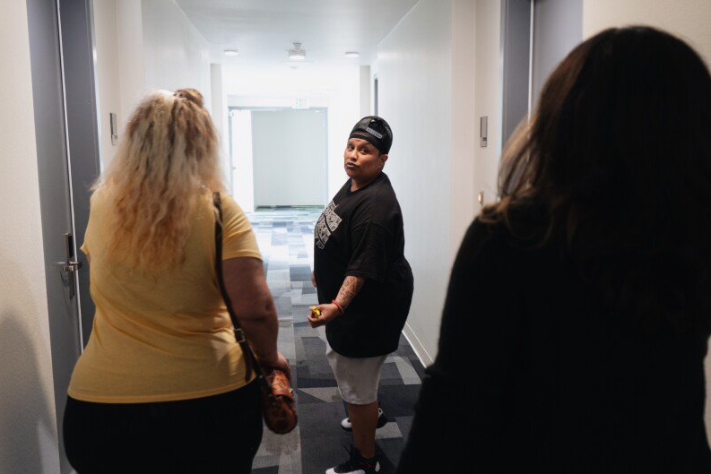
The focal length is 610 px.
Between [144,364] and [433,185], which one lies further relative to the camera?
[433,185]

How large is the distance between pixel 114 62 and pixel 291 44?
340 cm

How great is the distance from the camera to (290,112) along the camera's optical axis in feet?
43.5

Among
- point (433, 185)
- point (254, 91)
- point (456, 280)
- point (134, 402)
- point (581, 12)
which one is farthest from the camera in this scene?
point (254, 91)

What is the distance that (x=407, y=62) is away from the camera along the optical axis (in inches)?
177

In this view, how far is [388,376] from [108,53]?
231cm

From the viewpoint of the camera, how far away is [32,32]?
2.08 meters

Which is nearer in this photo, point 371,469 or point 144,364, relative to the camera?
point 144,364

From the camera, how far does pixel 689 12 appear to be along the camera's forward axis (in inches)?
57.1

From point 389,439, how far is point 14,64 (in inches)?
83.4

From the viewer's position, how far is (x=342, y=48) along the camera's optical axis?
245 inches

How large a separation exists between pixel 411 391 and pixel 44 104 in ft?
7.59

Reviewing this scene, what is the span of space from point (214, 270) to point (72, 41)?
159 cm

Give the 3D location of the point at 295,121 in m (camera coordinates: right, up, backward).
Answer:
(-1.31, 2.51, -13.29)

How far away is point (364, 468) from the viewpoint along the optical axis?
95.6 inches

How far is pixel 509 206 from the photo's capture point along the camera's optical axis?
0.68 meters

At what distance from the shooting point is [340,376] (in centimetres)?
233

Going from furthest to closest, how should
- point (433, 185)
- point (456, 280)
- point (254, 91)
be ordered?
point (254, 91)
point (433, 185)
point (456, 280)

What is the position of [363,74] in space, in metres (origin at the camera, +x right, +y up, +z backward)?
(0.10, 1.95, -7.37)

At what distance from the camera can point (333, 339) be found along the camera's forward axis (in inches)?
90.3

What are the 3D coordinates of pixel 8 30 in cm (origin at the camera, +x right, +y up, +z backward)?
(-89, 53, -157)

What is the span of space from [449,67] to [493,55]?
400mm

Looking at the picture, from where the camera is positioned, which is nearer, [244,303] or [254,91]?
[244,303]
